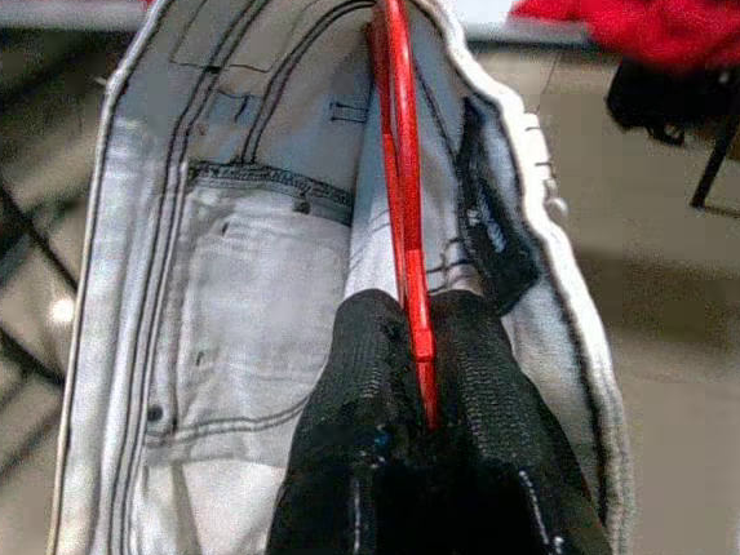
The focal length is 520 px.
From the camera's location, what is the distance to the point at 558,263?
0.245 feet

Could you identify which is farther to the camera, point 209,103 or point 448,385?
point 209,103

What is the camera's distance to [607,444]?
71 mm

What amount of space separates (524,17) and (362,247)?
0.33 m

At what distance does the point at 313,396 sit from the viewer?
0.225 ft

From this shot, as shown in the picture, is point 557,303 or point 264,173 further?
point 264,173

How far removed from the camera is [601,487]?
0.236 ft

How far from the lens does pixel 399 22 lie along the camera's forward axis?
84 millimetres

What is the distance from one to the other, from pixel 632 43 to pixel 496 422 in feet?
1.18

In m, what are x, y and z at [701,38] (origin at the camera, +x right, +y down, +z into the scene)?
(0.207, -0.149, 0.323)

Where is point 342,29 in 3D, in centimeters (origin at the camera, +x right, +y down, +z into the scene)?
(-0.7, -6.5, 13.6)

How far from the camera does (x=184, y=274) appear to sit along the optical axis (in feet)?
0.49

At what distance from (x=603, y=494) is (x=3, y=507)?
1.17 meters

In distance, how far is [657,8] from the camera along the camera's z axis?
35.1cm

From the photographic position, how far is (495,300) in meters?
0.09

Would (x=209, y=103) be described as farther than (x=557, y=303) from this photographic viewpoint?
Yes
